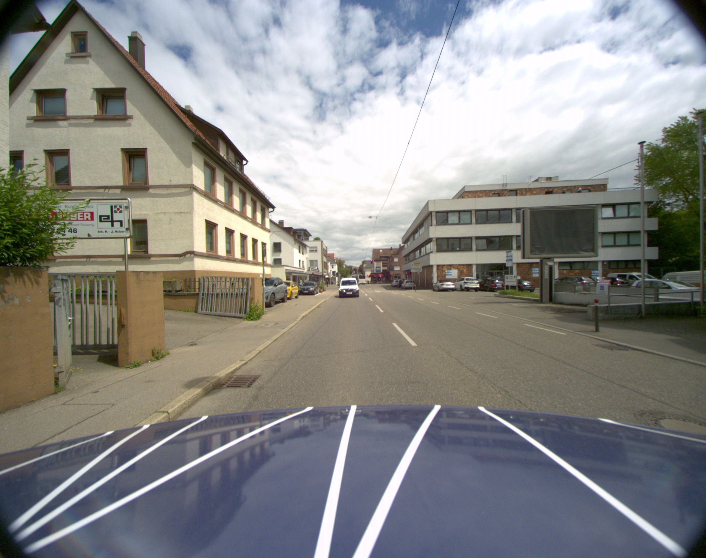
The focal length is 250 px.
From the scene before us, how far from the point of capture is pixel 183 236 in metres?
10.6

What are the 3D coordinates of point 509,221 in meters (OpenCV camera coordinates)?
(20.60, -8.01, 32.98)

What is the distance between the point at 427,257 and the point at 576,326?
2809cm

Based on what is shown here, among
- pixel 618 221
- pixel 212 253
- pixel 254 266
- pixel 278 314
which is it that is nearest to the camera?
pixel 278 314

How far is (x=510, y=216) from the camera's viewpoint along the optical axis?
3798 cm

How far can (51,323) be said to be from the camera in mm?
3219

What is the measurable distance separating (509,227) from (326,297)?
2611 centimetres

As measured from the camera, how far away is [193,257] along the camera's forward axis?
422 inches

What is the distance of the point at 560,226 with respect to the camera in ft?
44.6

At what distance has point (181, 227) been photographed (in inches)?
417

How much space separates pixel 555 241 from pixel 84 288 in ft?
61.4

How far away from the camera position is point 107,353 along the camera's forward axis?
495 cm

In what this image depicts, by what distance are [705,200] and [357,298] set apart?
18.0m

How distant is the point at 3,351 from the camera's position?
8.91 feet

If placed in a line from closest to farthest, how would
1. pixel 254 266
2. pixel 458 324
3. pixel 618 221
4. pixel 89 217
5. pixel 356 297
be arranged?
pixel 89 217, pixel 458 324, pixel 254 266, pixel 356 297, pixel 618 221

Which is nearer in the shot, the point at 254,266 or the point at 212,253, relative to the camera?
the point at 212,253

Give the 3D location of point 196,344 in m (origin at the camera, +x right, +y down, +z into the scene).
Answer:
(-4.21, 1.66, 6.61)

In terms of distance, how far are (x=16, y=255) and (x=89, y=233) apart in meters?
1.71

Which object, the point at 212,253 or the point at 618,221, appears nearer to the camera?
the point at 212,253

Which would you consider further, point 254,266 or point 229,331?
point 254,266

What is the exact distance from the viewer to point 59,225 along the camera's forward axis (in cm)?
315

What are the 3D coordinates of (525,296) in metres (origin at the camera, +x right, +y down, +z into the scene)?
(11.88, 1.04, 17.19)

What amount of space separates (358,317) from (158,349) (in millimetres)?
7332
